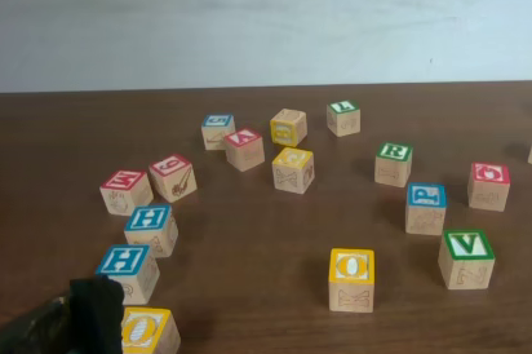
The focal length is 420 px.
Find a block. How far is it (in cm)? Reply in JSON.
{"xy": [351, 261], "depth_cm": 29.0}
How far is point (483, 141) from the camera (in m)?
0.48
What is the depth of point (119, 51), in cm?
60.9
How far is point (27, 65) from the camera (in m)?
0.62
